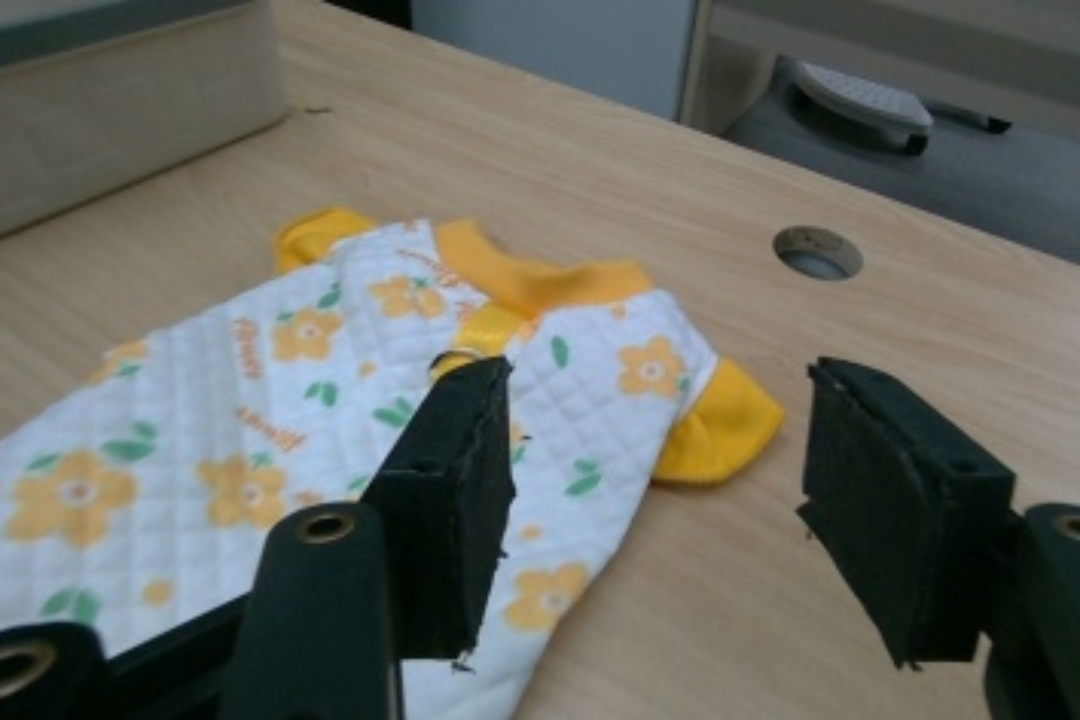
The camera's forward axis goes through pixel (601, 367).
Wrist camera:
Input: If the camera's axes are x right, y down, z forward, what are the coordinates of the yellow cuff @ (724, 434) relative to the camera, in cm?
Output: [4.7, 2.5, 25.1]
